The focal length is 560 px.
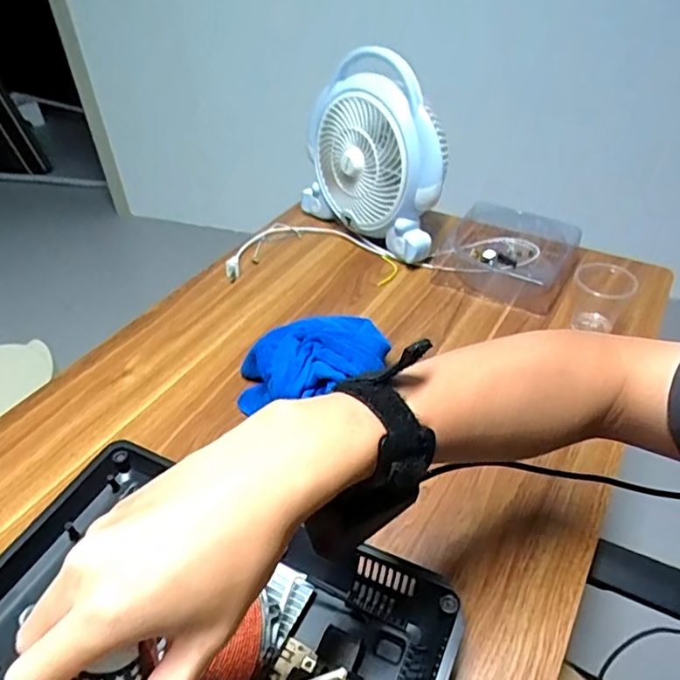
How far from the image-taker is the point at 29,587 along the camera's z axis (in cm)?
43.6

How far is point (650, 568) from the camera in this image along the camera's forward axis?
562 mm

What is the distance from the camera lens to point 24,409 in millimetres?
633

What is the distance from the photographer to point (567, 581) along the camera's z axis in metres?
0.46

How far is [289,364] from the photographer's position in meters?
0.57

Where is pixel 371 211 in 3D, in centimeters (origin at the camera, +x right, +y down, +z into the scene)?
(4.8, -19.6, 84.6)

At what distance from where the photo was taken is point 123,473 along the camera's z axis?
51.6 cm

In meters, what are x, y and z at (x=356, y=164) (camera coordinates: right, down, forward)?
(0.024, -0.260, 0.825)

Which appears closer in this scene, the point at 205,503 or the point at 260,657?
the point at 205,503

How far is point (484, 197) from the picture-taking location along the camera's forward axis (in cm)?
84.5

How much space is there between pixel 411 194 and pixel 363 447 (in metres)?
0.58

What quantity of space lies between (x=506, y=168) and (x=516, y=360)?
0.50 metres

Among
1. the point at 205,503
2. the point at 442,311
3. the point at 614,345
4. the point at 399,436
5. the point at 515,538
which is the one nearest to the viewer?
the point at 205,503

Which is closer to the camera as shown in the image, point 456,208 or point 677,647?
point 677,647

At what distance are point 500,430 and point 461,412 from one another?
0.03 meters

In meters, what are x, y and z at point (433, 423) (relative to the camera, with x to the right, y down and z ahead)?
(0.049, 0.044, 0.292)

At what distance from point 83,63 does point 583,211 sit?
2322mm

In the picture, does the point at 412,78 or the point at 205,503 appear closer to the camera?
the point at 205,503

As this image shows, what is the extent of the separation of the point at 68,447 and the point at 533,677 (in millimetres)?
484

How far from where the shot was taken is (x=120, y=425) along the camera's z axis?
611 mm

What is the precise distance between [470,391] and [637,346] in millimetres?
131

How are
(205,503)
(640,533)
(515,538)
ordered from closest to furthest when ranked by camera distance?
(205,503), (515,538), (640,533)

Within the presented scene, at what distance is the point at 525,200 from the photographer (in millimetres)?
804
